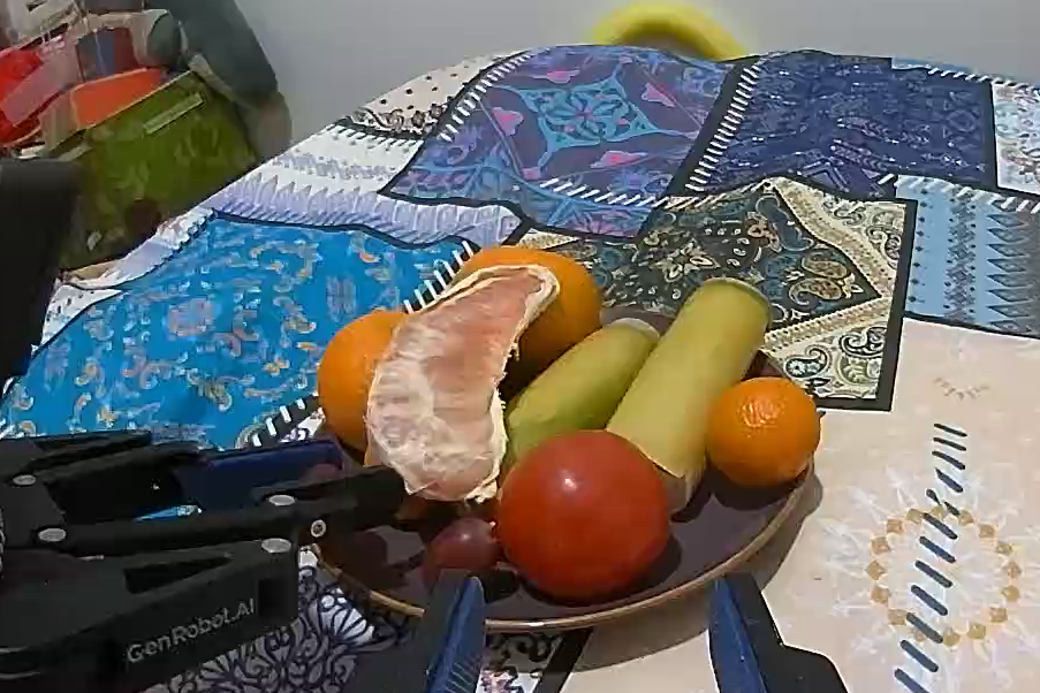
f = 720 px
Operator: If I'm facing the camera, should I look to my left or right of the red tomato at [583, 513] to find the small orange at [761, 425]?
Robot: left
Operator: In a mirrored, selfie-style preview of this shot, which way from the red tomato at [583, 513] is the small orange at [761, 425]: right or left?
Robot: left
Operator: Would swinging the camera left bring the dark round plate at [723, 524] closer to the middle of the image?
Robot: no
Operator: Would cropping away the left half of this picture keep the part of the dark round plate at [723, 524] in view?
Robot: yes
